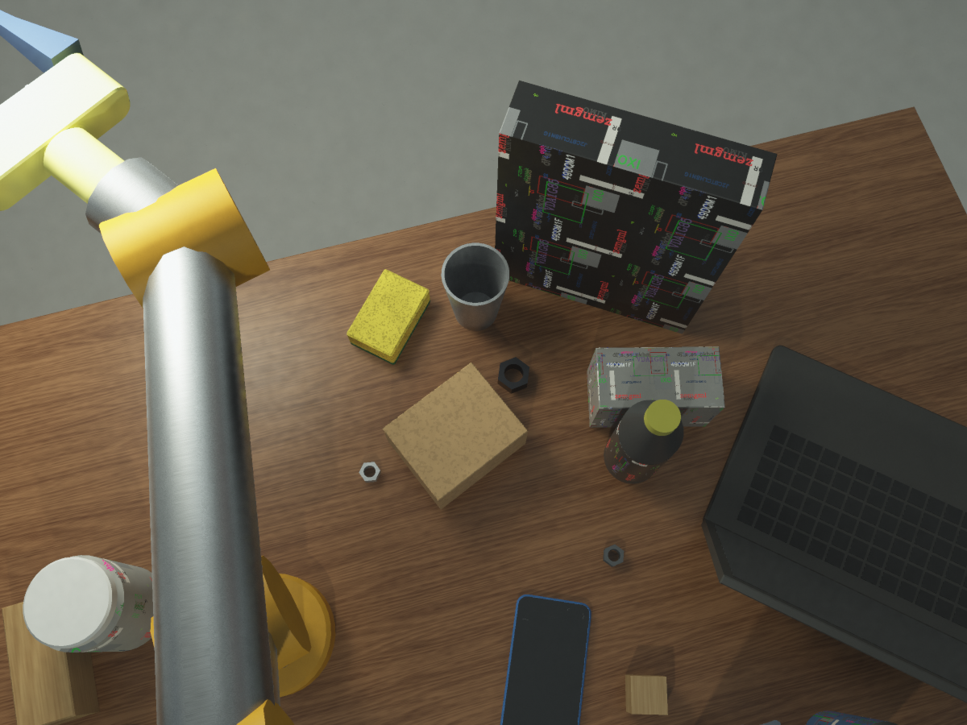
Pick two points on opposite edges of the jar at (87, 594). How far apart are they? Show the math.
Actual size ~ 8.3 cm
Opposite edges: (87, 555), (87, 652)
Size in pixels = 652 - 555 = 97 px
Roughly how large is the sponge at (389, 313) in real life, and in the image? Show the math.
Actual size ~ 9.1 cm
Opposite edges: (368, 352), (409, 280)
Size in pixels = sqrt((409 - 368)**2 + (352 - 280)**2) = 83 px
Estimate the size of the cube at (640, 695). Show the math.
Actual size ~ 3.9 cm
Opposite edges: (625, 695), (666, 695)
Size in pixels = 666 - 625 = 41 px
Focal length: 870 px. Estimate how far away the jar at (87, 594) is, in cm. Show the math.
Depth = focal length * actual size / size in pixels = 870 * 8.3 / 97 = 74.4 cm
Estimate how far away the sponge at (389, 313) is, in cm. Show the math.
Depth = focal length * actual size / size in pixels = 870 * 9.1 / 83 = 95.4 cm
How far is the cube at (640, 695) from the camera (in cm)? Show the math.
Depth = focal length * actual size / size in pixels = 870 * 3.9 / 41 = 82.8 cm
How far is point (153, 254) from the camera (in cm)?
63.7
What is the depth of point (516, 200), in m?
0.809
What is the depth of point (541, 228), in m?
0.845
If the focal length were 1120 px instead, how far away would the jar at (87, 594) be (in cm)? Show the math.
Depth = focal length * actual size / size in pixels = 1120 * 8.3 / 97 = 95.8 cm
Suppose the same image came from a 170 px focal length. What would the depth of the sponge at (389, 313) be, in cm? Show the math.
Depth = focal length * actual size / size in pixels = 170 * 9.1 / 83 = 18.6 cm
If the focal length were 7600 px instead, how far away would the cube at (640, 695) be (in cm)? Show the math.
Depth = focal length * actual size / size in pixels = 7600 * 3.9 / 41 = 722.9 cm
